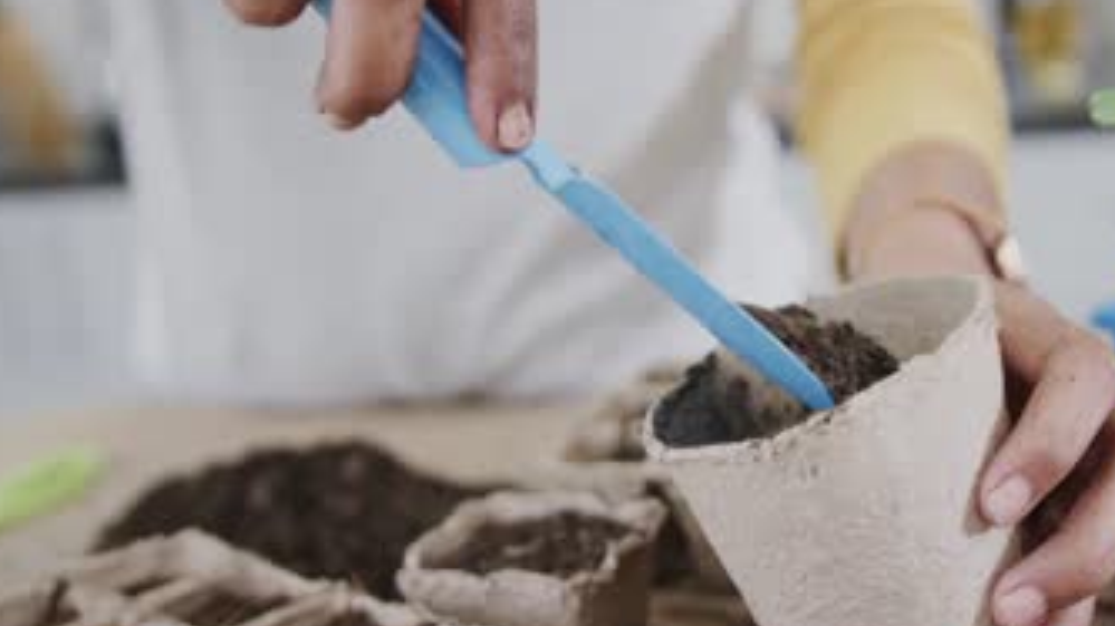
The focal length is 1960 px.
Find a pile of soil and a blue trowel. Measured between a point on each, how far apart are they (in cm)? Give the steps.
Pile of soil: pixel (303, 510), depth ≈ 64.0 cm
Blue trowel: pixel (590, 209), depth ≈ 41.6 cm
Gap in the image plane ≈ 13.8 cm
Depth gap = 64.0 − 41.6 = 22.4 cm
Straight-line distance = √(gap in the image plane² + depth gap²) = √(13.8² + 22.4²) = 26.3 cm
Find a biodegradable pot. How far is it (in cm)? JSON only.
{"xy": [872, 517], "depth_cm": 41.1}
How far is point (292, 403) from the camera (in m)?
0.82
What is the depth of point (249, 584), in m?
0.54
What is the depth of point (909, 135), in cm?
67.8
